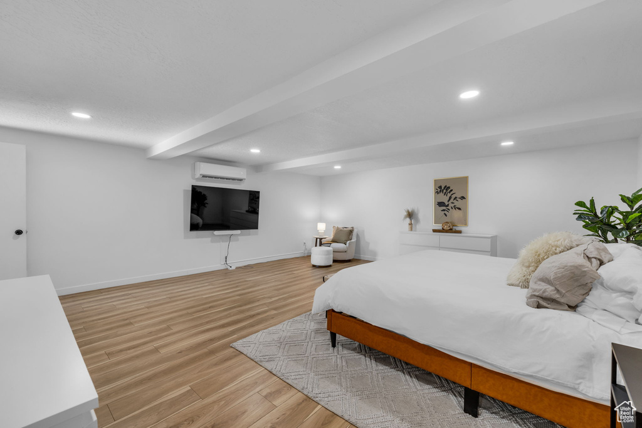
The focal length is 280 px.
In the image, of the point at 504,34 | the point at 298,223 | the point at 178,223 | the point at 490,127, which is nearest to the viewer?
the point at 504,34

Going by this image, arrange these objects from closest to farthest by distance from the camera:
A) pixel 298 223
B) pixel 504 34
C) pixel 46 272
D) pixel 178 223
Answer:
pixel 504 34, pixel 46 272, pixel 178 223, pixel 298 223

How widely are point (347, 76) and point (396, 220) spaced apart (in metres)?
5.12

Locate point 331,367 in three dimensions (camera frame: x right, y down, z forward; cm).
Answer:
(8, 124, 227)

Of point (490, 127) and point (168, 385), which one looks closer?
point (168, 385)

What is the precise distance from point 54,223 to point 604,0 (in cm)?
594

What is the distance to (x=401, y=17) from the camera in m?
1.59

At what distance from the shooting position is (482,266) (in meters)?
2.85

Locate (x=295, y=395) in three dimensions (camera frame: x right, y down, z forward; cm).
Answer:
(-18, 125, 195)

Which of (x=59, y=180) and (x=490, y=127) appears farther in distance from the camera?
(x=59, y=180)

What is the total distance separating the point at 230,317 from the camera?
3297 mm

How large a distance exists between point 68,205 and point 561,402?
5.81 metres

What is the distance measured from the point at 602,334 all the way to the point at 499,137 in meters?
2.63

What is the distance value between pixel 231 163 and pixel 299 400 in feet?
17.2

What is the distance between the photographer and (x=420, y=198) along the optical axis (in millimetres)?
6285

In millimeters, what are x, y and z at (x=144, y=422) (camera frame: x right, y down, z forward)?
(-1058, 1252, 1685)

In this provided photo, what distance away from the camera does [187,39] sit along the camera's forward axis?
1.80 m

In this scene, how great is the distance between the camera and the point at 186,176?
5480 millimetres

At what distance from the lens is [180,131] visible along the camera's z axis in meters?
3.79

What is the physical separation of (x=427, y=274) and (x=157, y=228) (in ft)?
15.4

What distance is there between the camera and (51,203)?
13.3 feet

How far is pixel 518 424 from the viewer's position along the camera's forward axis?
1671 millimetres

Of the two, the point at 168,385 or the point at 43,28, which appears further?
the point at 168,385
